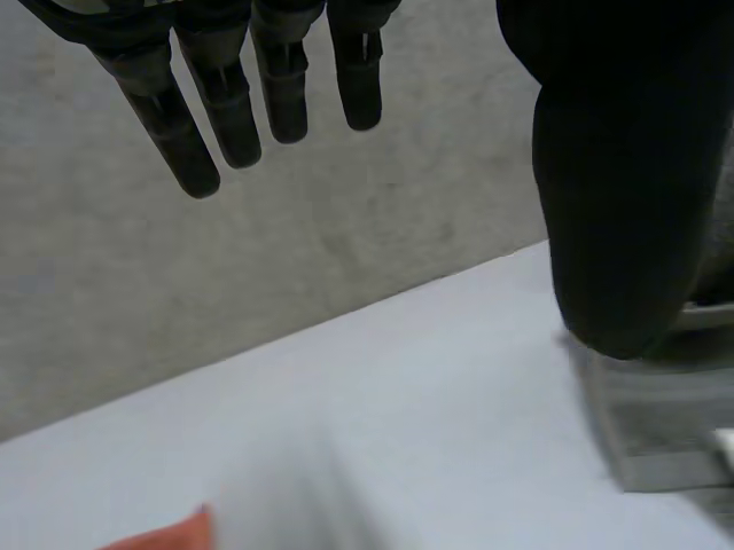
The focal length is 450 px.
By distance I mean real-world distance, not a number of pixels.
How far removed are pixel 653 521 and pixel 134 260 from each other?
583 millimetres

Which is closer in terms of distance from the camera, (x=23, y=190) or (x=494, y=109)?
(x=23, y=190)

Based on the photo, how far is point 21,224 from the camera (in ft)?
1.709

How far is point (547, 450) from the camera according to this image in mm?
327

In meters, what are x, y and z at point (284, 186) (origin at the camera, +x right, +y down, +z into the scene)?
(-0.114, -0.128, 0.620)

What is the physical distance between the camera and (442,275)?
0.727m

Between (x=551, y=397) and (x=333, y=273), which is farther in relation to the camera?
(x=333, y=273)

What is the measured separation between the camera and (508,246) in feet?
2.514

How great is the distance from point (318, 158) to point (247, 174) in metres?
0.100

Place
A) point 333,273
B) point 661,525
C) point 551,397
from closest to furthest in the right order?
point 661,525, point 551,397, point 333,273

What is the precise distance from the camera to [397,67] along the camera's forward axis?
643 millimetres

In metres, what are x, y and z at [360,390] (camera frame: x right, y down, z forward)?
(-0.008, 0.116, 0.467)

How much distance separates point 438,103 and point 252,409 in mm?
505

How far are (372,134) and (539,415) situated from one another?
1.473 feet

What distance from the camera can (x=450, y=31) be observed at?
664 mm

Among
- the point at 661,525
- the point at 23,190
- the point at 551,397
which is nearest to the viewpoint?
the point at 661,525

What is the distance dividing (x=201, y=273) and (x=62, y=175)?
0.194 meters

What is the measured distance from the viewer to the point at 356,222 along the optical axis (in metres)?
0.664

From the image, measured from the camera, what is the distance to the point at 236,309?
62.9 centimetres

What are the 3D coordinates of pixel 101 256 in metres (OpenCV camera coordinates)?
(-0.332, -0.028, 0.557)

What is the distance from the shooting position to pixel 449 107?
0.684m

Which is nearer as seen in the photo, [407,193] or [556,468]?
[556,468]

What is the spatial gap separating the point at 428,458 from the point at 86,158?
509 millimetres
